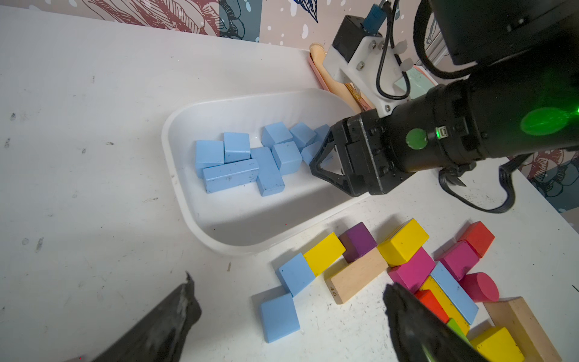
### Work out how far the plain wooden block at pixel 352,278 is from the camera's viewpoint.
A) 31.7 centimeters
B) 21.8 centimeters
B

### What's the distance to the blue cube at pixel 280,321 from the camera position?
A) 30.8 centimeters
B) 17.9 centimeters
B

### Tell me the gap between the fingertips and the pink block at pixel 409,274.
A) 6.0 centimeters
B) 11.2 centimeters
C) 39.2 centimeters
D) 21.0 centimeters
D

### lateral/vertical alignment correction for the blue cube at pixel 280,321
A) left: 0.7 centimeters, down: 9.9 centimeters
B) left: 0.7 centimeters, up: 9.9 centimeters
A

### Horizontal alignment with the yellow block at pixel 326,252 requires moving which way, left or right?
A) left
B) right
B

### How far to go forward till I'm level with the yellow block at pixel 326,252?
A) 5.1 centimeters
B) 10.5 centimeters
B

